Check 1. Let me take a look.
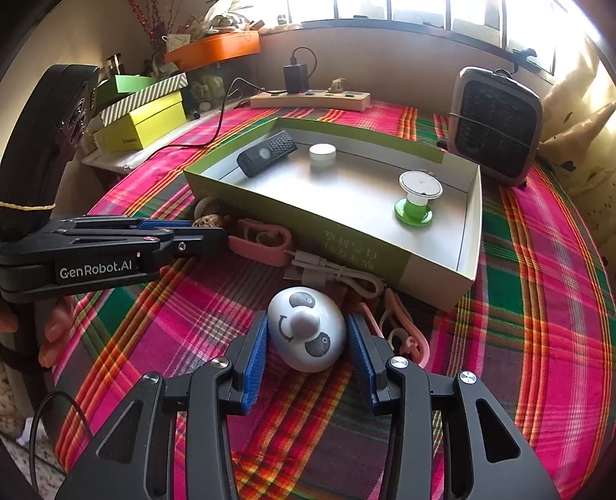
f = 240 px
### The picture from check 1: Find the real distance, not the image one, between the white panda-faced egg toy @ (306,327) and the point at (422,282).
Close to 6.9 cm.

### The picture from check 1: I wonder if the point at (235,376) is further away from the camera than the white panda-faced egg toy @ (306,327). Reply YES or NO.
NO

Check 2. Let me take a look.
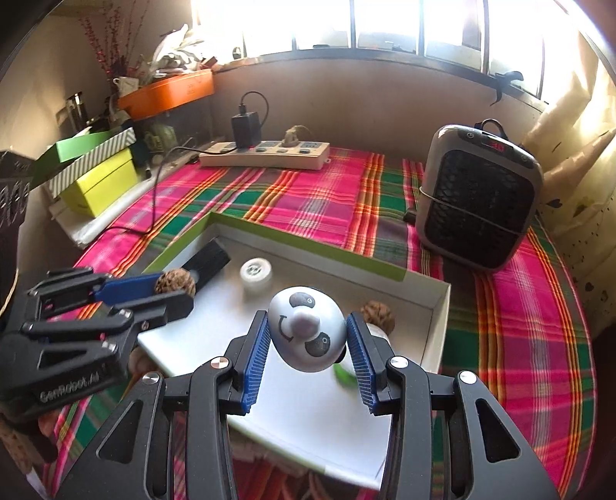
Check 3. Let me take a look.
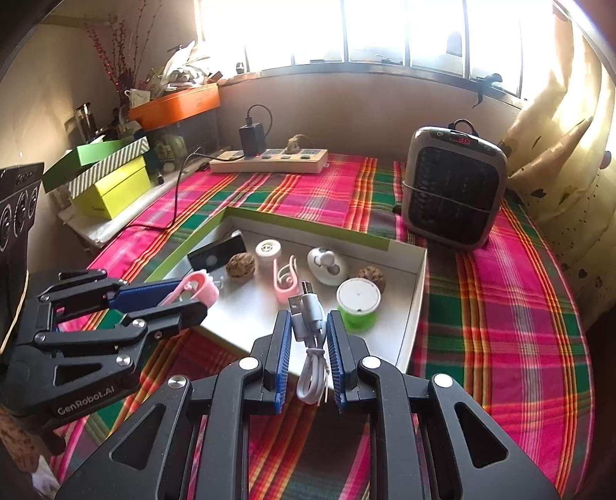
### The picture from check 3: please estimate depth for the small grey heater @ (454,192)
Estimated at 20.7 cm.

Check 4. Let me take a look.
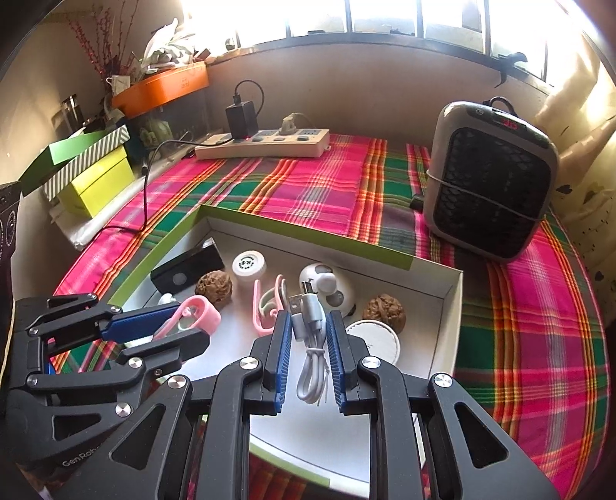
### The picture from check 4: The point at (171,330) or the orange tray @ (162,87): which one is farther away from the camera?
The orange tray @ (162,87) is deeper.

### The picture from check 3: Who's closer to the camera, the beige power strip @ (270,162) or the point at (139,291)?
I'd say the point at (139,291).

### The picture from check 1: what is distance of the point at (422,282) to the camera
It's about 12.0 cm away.

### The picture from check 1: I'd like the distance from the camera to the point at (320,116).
Depth: 35.6 cm.

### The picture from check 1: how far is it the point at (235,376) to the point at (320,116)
The distance is about 40.4 cm.

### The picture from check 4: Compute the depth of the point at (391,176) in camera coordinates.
29.3 cm, roughly.

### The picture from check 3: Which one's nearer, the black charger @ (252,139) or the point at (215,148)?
The black charger @ (252,139), by the look of it.

